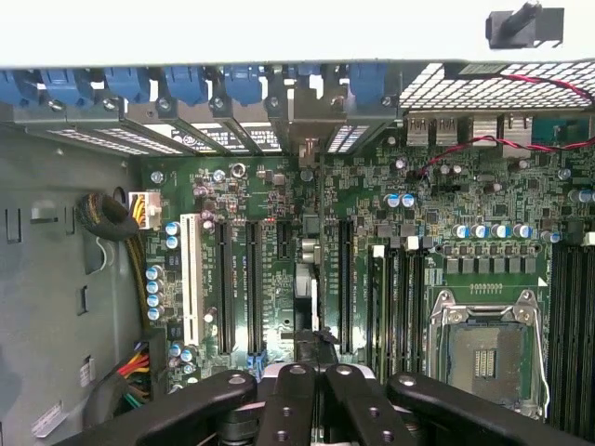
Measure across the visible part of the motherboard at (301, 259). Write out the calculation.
Physical size ≈ 28.5 cm
Endpoints: (146, 247), (566, 280)
Apparent size = √((566 - 146)² + (280 - 247)²) = 421 px
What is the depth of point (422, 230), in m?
0.245
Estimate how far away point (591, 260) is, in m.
0.241
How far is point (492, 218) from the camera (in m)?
0.244
